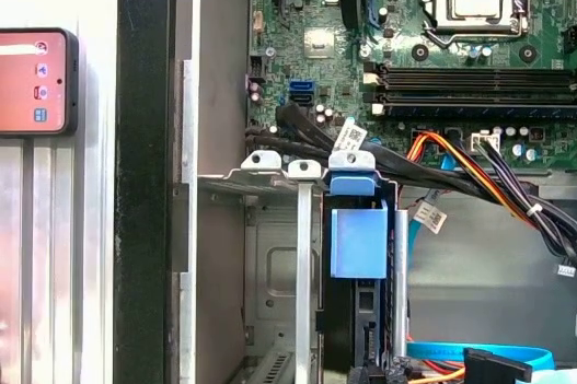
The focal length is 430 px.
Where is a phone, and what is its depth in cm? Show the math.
Position in the image: (37, 56)
Edge pixels: (39, 28), (39, 134)
Apparent span = 134 - 28 = 106 px
Physical span: about 7.6 cm
Depth = focal length * physical span / apparent span = 430 * 7.6 / 106 = 30.8 cm
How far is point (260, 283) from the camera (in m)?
0.318
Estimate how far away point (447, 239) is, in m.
0.320
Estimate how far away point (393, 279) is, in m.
0.172
